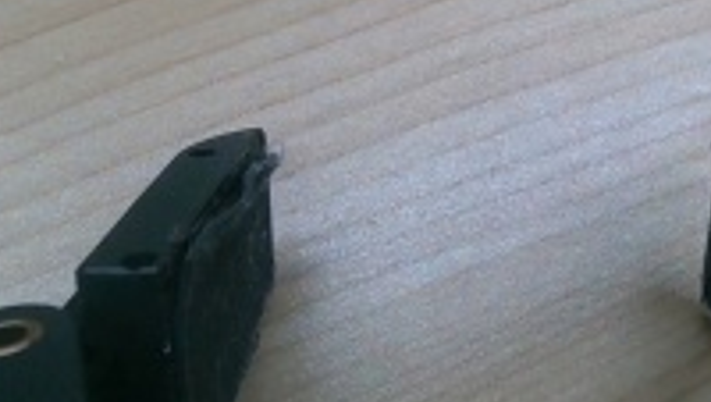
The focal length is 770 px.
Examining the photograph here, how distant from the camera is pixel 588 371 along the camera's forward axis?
10.3 cm

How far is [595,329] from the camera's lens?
0.106 m

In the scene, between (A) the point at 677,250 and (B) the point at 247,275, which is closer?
(B) the point at 247,275

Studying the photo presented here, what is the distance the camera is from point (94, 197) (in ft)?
0.384

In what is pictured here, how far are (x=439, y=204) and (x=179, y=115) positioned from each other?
4.3 centimetres

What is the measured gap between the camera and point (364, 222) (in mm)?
114

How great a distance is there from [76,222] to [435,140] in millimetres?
54

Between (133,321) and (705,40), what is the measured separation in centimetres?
10.6

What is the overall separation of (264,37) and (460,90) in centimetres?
3.4

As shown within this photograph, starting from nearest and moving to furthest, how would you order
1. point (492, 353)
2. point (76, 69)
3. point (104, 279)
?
point (104, 279), point (492, 353), point (76, 69)

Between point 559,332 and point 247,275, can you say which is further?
point 559,332

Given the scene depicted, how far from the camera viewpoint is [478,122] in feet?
0.397

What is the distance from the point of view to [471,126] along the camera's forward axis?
121mm

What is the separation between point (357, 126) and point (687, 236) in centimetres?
5.3

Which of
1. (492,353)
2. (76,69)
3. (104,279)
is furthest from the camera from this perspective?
(76,69)

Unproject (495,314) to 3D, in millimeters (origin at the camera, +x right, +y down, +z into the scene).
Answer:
(20, 16, 107)

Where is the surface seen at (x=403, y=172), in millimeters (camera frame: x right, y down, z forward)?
(8, -4, 117)

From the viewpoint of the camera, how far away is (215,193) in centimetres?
8.0

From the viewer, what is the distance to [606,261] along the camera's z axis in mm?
110

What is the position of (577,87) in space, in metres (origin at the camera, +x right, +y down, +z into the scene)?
(0.037, -0.019, 0.124)

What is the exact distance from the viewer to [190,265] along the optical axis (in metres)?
0.070

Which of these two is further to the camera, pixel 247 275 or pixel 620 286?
pixel 620 286
